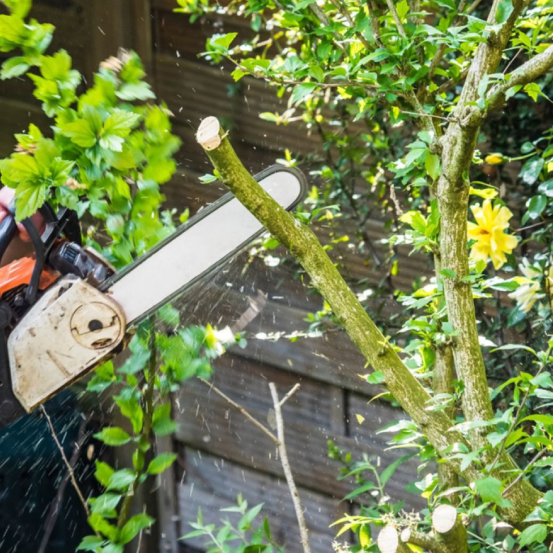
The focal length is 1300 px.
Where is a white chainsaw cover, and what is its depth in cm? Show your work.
Position in the image: (63, 340)
Edges: (15, 394), (103, 294)
Span in the image = √((103 − 15)² + (394 − 294)²) = 133 px
Physical span ≈ 21.4 cm
Depth = focal length × physical span ÷ span in the image = 1300 × 21.4 ÷ 133 = 209.2 cm
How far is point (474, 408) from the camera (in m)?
1.896
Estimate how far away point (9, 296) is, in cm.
212.7
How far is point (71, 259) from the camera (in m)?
2.097
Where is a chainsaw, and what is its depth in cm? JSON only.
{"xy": [77, 304], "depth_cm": 204.9}
